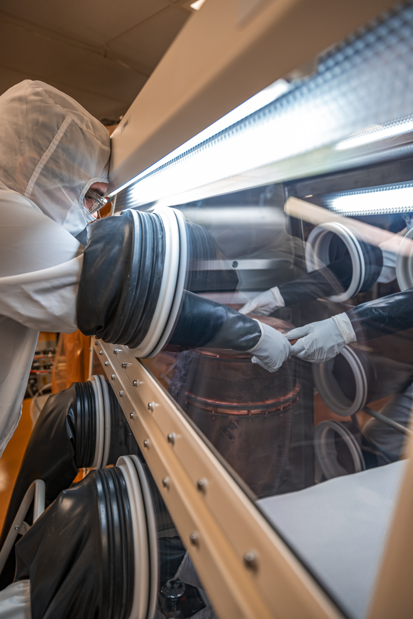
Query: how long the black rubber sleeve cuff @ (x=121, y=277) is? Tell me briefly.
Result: Maybe 25.8 centimetres.
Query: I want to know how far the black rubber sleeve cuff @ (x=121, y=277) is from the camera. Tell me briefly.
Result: The black rubber sleeve cuff @ (x=121, y=277) sits about 76.4 centimetres away.
